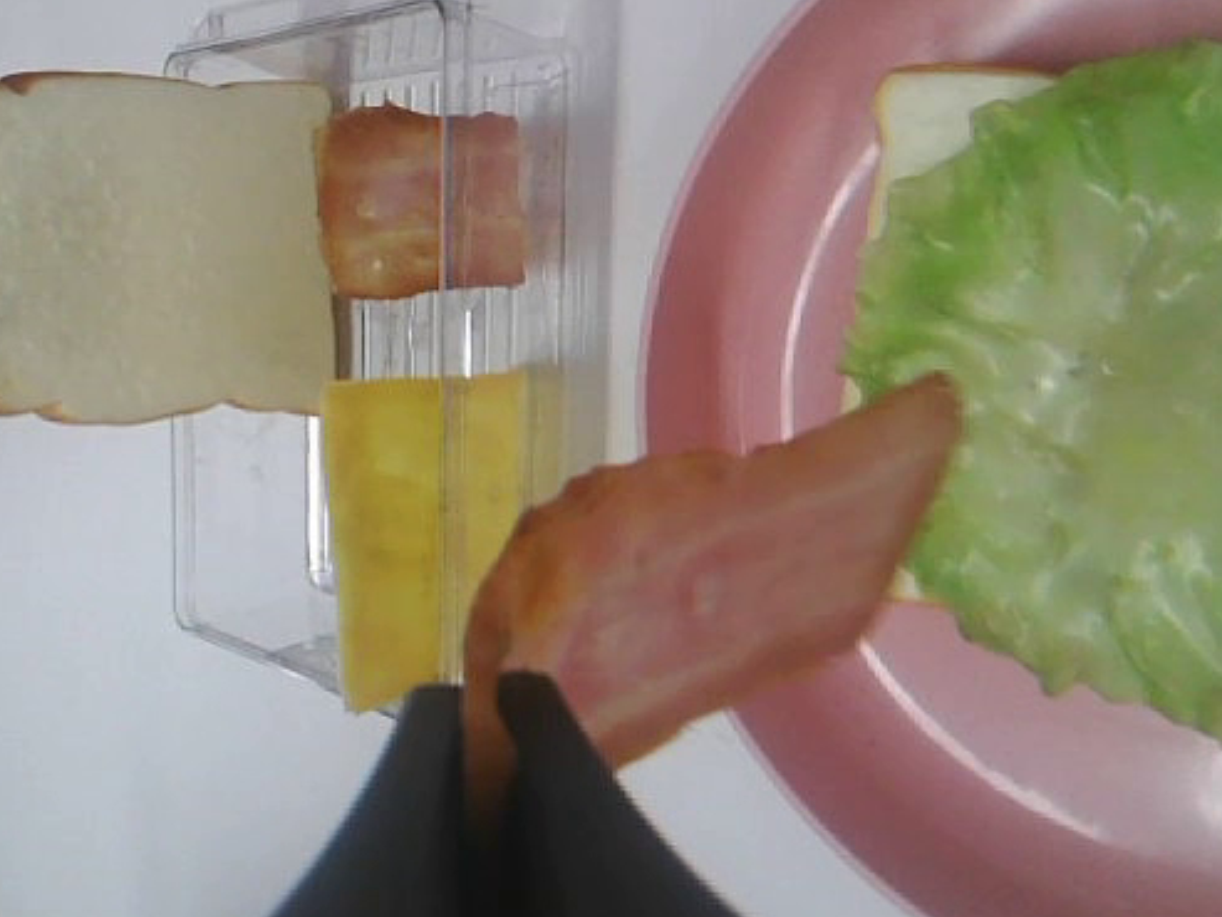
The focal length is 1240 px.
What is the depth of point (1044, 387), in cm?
21.9
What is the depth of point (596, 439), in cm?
33.8
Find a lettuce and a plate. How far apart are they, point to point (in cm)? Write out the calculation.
Lettuce: pixel (1076, 417), depth ≈ 21.5 cm
Plate: pixel (759, 271), depth ≈ 28.1 cm
Offset in the image plane ≈ 5.2 cm
Depth offset = 28.1 − 21.5 = 6.6 cm
Distance = √(offset in the image plane² + depth offset²) = √(5.2² + 6.6²) = 8.4 cm
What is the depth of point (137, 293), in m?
0.36
